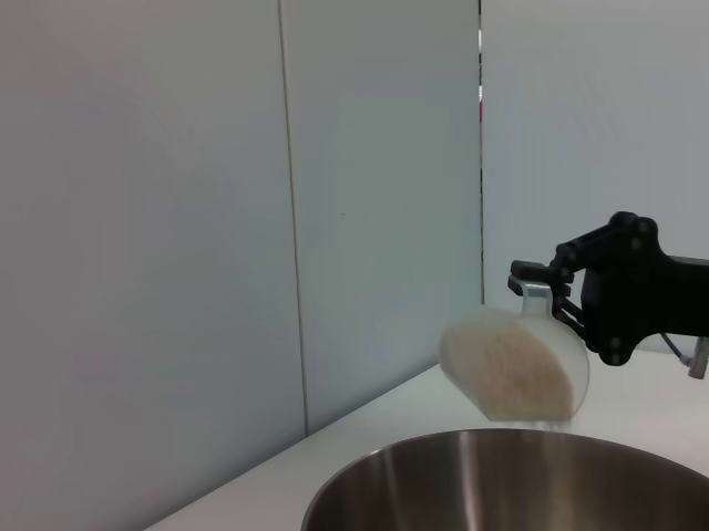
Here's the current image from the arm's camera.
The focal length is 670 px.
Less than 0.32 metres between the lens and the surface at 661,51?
No
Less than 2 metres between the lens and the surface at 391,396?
Yes
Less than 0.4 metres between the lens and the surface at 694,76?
No
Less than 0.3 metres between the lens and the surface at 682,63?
No
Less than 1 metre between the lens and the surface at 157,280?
Yes
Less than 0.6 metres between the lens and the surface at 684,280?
Yes
